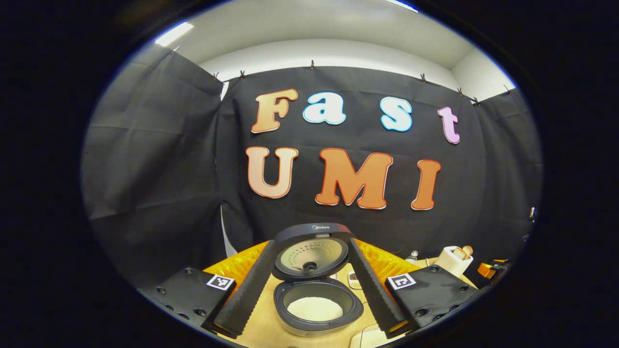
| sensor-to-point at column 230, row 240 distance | 96.2 centimetres |
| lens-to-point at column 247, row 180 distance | 90.3 centimetres |
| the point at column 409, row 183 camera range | 62.8 centimetres |
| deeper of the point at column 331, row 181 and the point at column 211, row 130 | The point at column 211, row 130 |
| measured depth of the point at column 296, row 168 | 78.5 centimetres |
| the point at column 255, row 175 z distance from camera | 86.1 centimetres |
